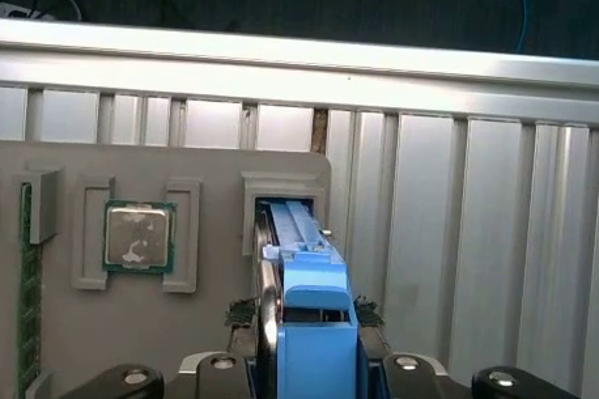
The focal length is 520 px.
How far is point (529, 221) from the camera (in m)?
0.294
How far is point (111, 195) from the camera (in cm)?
27.1
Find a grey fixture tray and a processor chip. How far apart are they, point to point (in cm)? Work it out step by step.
Grey fixture tray: pixel (211, 329), depth: about 28.0 cm
Processor chip: pixel (137, 237), depth: about 26.7 cm
Gap in the image plane: about 6.4 cm
Depth gap = 28.0 - 26.7 = 1.3 cm
Total distance = sqrt(gap in the image plane^2 + depth gap^2) = sqrt(6.4^2 + 1.3^2) = 6.5 cm
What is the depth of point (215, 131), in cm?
28.8
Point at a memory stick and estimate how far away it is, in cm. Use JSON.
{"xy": [28, 301], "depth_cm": 26.1}
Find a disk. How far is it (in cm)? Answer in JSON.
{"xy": [301, 247], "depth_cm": 16.1}
